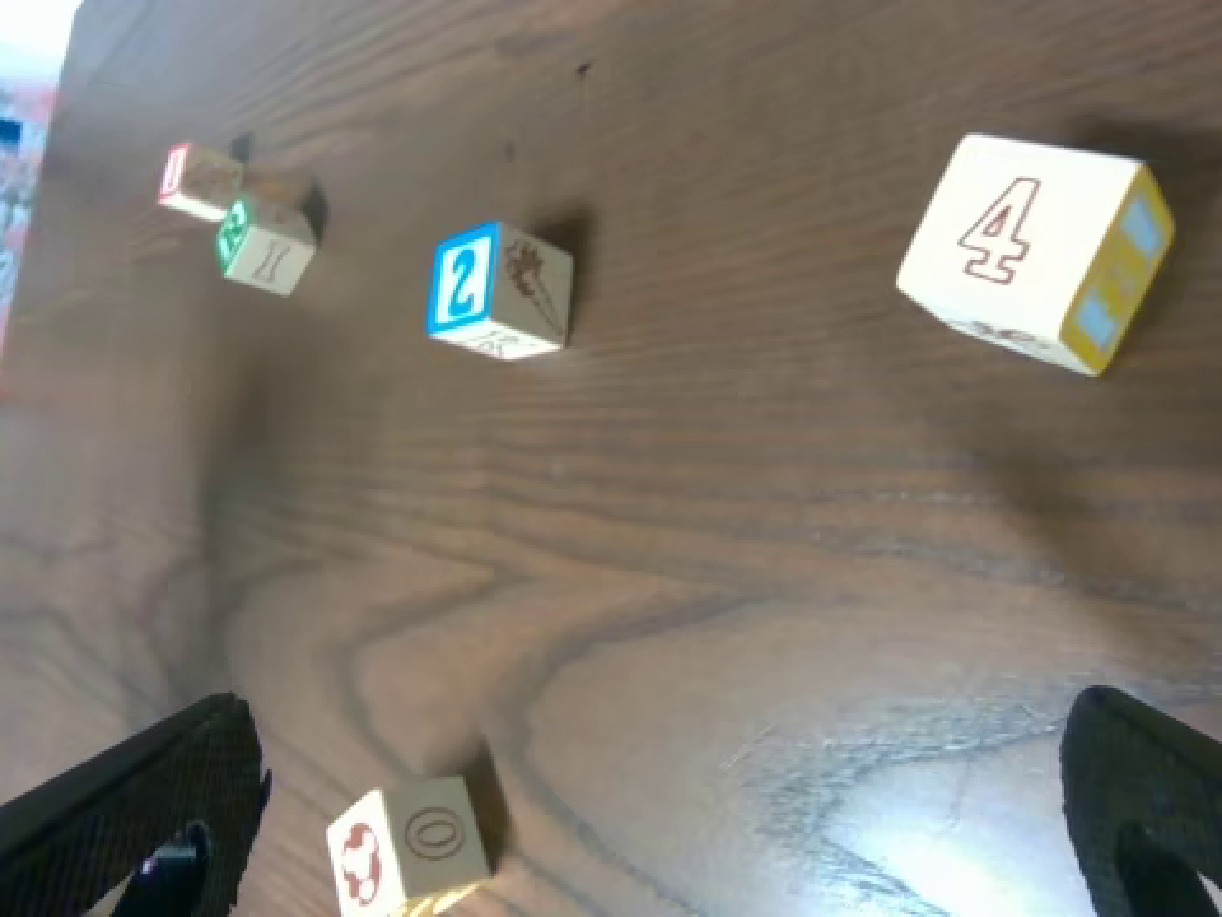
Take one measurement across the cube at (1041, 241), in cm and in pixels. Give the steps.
True span: about 4.0 cm
Opposite edges: (934, 193), (1145, 289)
Span in the image = sqrt((1145 - 934)^2 + (289 - 193)^2) = 232 px
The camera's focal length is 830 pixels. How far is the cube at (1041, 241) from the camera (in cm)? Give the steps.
Distance from the camera = focal length * true span / span in the image = 830 * 4.0 / 232 = 14.3 cm
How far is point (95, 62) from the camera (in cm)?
73.1
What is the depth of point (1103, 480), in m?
0.148
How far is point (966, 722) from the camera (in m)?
0.157
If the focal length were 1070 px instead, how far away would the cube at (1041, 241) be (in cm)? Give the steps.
Distance from the camera = focal length * true span / span in the image = 1070 * 4.0 / 232 = 18.4 cm
